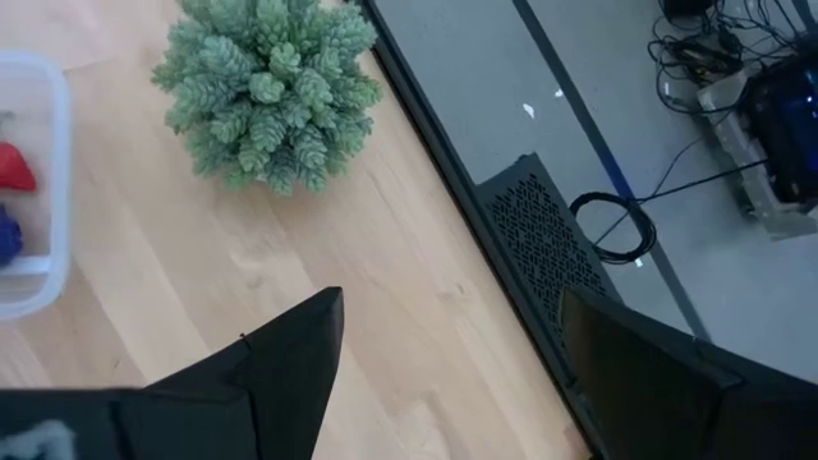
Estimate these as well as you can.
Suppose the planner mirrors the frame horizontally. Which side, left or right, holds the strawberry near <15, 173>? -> Right
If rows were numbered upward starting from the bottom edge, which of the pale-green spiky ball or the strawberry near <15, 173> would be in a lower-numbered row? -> The strawberry
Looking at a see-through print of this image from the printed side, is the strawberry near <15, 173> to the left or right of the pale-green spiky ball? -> Left
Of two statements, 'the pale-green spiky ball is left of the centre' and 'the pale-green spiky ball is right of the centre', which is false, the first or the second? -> The second
